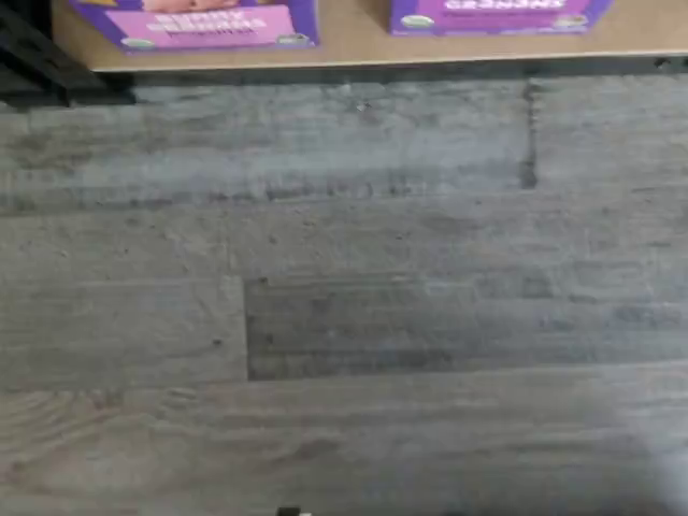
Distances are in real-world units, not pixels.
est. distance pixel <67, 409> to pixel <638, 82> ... 0.529 m.
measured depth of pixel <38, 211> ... 0.531 m.
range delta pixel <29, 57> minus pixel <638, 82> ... -0.098 m.
